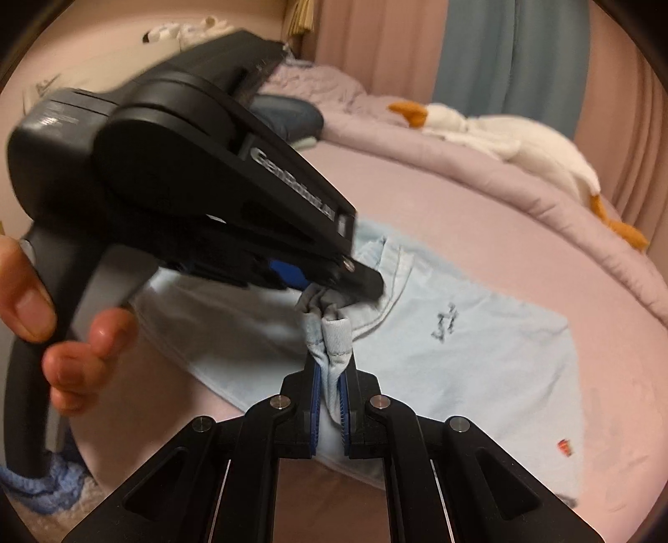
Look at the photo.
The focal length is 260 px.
> What is the distance between the camera and the surface at <339, 490>, in meters?
Depth: 0.102 meters.
> Measure how far the white plush goose at <522, 146> and the rumpled lilac quilt at <480, 163> are from each other. I need it in meters.
Around 0.209 meters.
> How far off is the white plush goose at <522, 146> from whoever took this picture, in meters?
0.459 meters from the camera.
